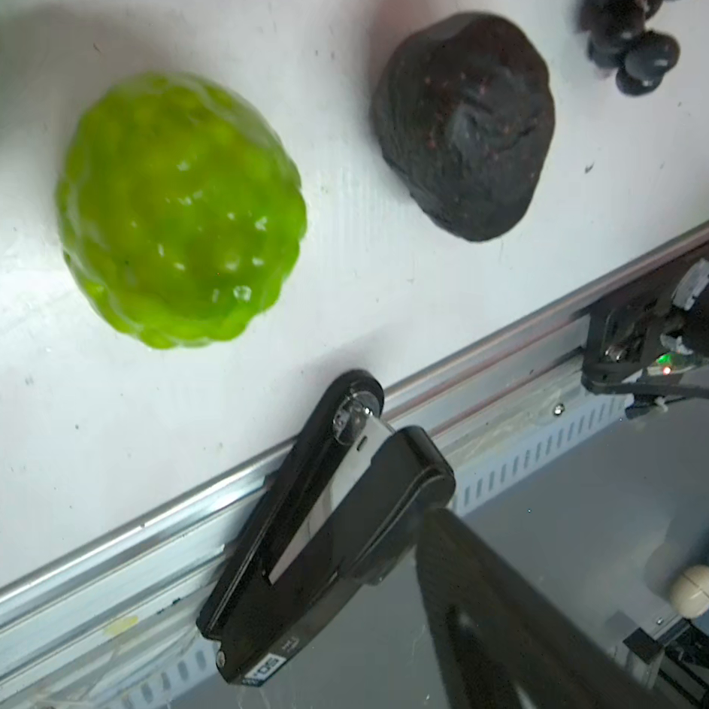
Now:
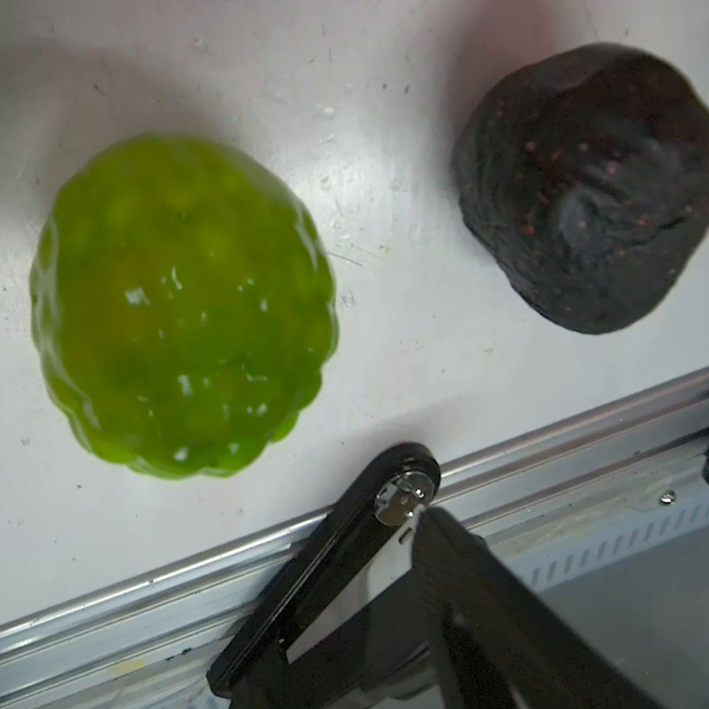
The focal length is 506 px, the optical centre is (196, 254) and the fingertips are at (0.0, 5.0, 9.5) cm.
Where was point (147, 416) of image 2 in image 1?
[176, 268]
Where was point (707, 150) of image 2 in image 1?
[542, 78]
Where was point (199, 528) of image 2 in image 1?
[184, 467]
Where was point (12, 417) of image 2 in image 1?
[19, 356]
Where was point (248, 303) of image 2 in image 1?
[247, 175]
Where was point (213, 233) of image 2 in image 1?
[217, 126]
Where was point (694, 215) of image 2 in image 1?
[539, 125]
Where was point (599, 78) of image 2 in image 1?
[468, 30]
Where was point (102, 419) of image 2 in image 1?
[139, 284]
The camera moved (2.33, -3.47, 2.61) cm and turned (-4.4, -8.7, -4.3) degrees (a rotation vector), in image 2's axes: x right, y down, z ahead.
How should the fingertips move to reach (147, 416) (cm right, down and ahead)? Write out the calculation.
In image 1: (176, 268)
Lens distortion: small
Without the rotation = (176, 268) rotated by (4.4, 8.7, 4.3) degrees = (254, 230)
Shift in y = 230 - 416 = -186 px
Pixels from centre = 230 - 254 = -24 px
Depth = (focal length * move down - pixels from centre * move ahead) / shift = (506 * (-3.47) - (-24) * 2.61) / (-186) = (-1755.82 - (-62.64)) / (-186) = -1693.18 / (-186) = 9.1 cm
Right of the camera ≈ -0.9 cm
Down from the camera ≈ 2.7 cm
From the fingertips = (right, down, depth) - fingertips = (-0.9, 2.7, 9.1) - (0.0, 5.0, 9.5) = (-0.9, -2.3, -0.4) cm
Would closing now pinch that exact spot? no
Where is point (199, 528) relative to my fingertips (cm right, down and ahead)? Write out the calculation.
In image 1: (184, 467)
Lens distortion: small
Without the rotation = (184, 467) rotated by (4.4, 8.7, 4.3) degrees = (246, 425)
Shift in y = 425 - 528 = -103 px
Pixels from centre = 425 - 254 = 171 px
Depth = (focal length * move down - pixels from centre * move ahead) / shift = (506 * (-3.47) - 171 * 2.61) / (-103) = (-1755.82 - 446.31) / (-103) = -2202.13 / (-103) = 21.4 cm
Right of the camera ≈ 0.1 cm
Down from the camera ≈ 10.8 cm
From the fingertips = (right, down, depth) - fingertips = (0.1, 10.8, 21.4) - (0.0, 5.0, 9.5) = (0.1, 5.8, 11.9) cm
Would closing now pinch that exact spot? no
